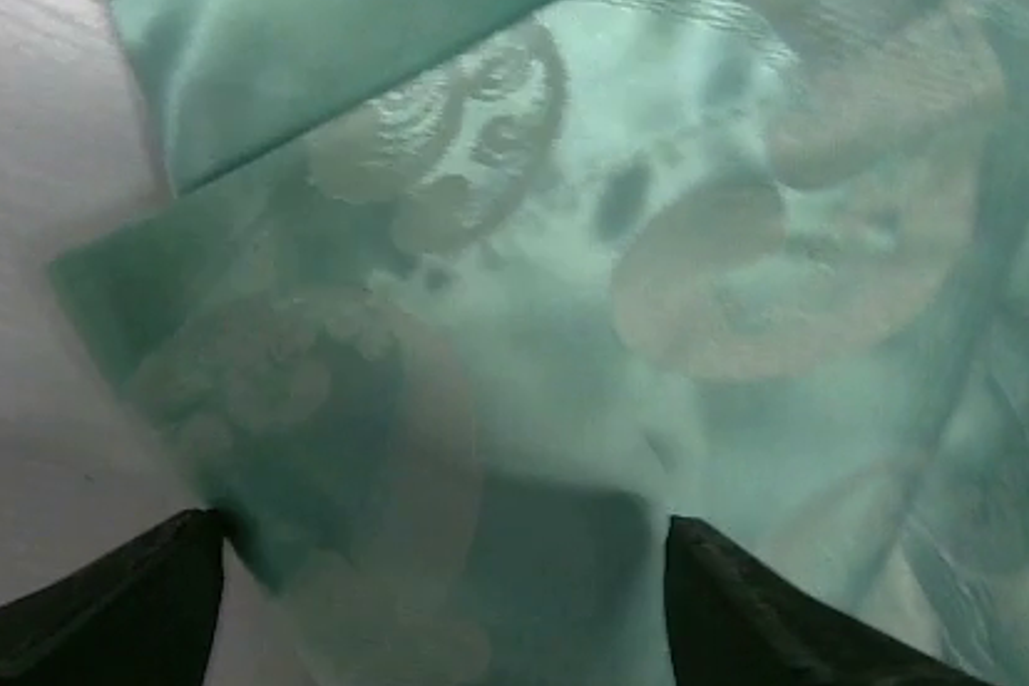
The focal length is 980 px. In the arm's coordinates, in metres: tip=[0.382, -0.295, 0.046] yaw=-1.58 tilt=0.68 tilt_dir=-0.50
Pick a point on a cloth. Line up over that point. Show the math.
Cloth: at (717, 237)
Where the gripper would land: (416, 510)
Error right in the image ≈ 0.053 m
Error up in the image ≈ 0.042 m
Image right, in the arm's axes = (cos(yaw), sin(yaw)) = (cos(-1.58), sin(-1.58)) = (-0.009, -1.000)
Image up, in the arm's axes = (-sin(yaw), cos(yaw)) = (1.000, -0.009)
Move = error right × image right + error up × image up = 0.053 × (-0.009, -1.000) + 0.042 × (1.000, -0.009) = (0.042, -0.053) m
New position = tip + move = (0.382, -0.295) + (0.042, -0.053) = (0.424, -0.348) m
Length of the move = √(0.042² + (-0.053)²) = 0.068 m
Already lined up (within 0.02 m)? 0.068 ≥ 0.02, so no
